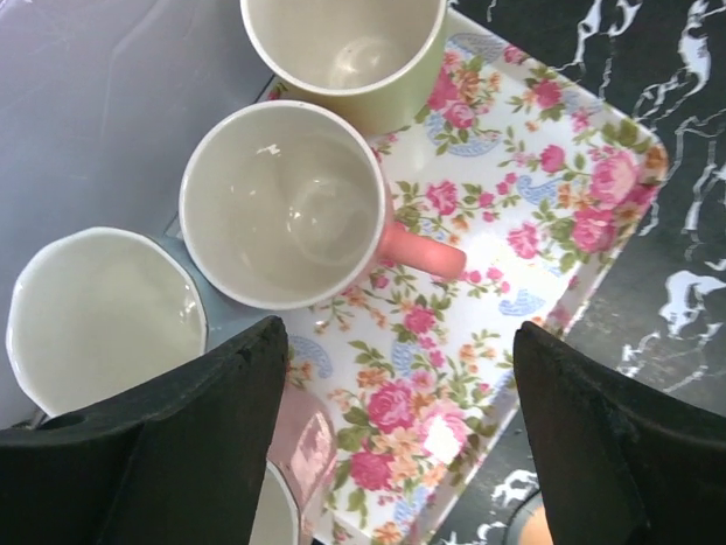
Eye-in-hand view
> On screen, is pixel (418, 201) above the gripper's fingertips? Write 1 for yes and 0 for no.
1
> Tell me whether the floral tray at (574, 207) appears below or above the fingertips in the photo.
above
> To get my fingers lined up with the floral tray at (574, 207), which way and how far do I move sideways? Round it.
right: 10 centimetres
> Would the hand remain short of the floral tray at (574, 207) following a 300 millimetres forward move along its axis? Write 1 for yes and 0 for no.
0
